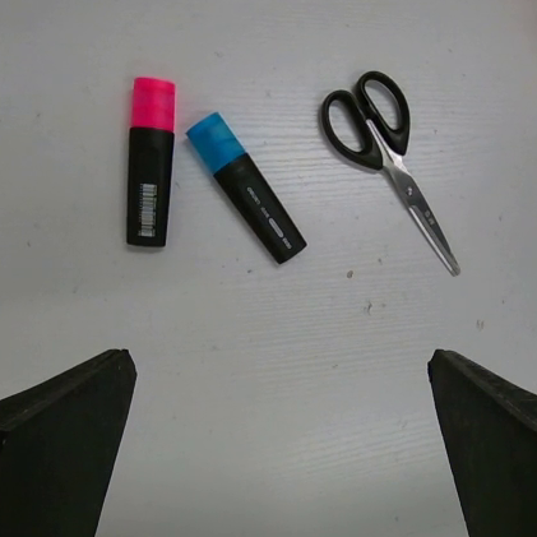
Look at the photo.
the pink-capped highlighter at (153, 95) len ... 103 millimeters
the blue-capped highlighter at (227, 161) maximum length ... 102 millimeters
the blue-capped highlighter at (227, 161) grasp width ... 25 millimeters
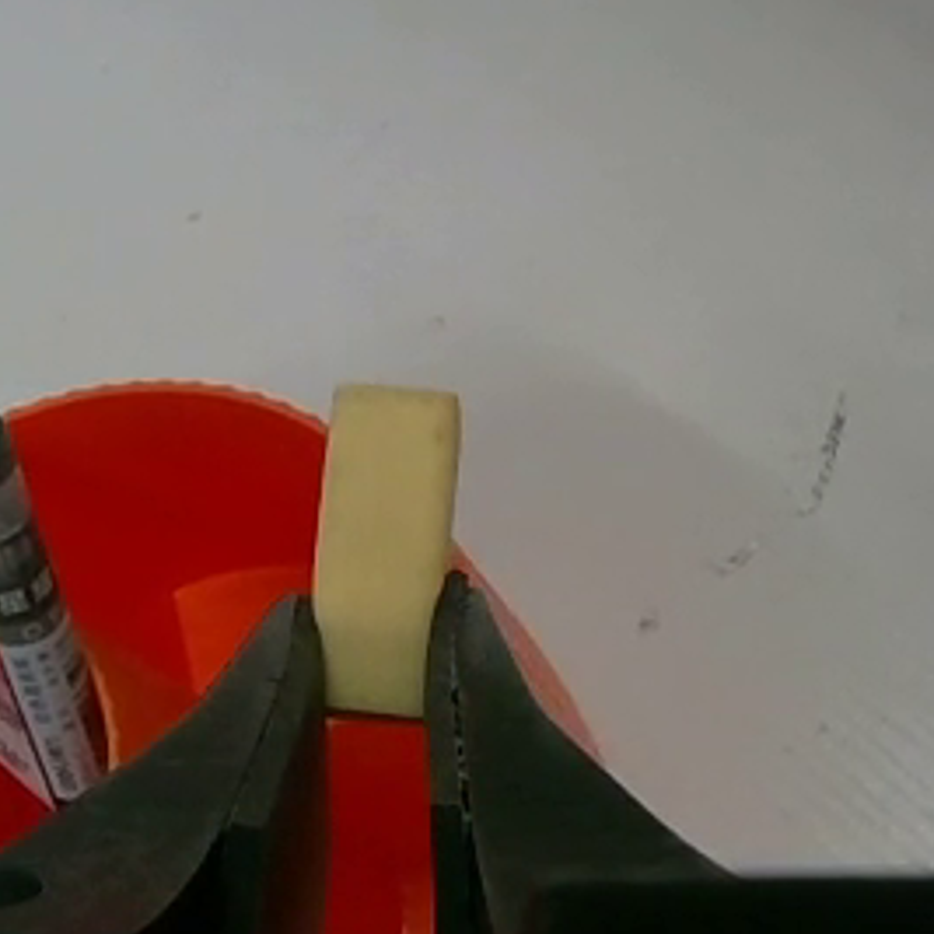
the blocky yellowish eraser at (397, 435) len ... 32 millimeters
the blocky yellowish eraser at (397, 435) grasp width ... 13 millimeters
